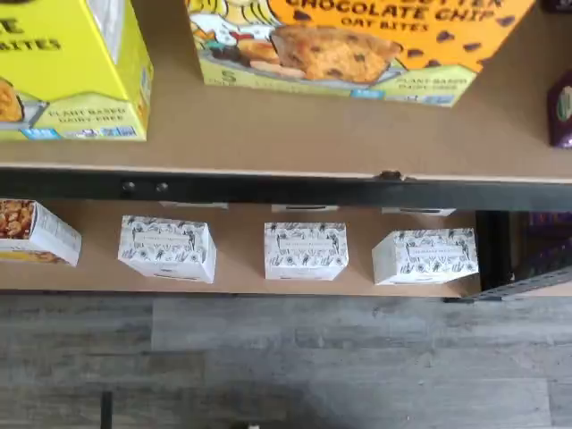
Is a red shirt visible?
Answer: No.
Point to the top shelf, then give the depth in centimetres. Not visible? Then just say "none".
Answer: <314, 134>, 32.5 centimeters
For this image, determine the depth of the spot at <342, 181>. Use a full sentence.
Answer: The spot at <342, 181> appears at a camera distance of 32.9 centimeters.
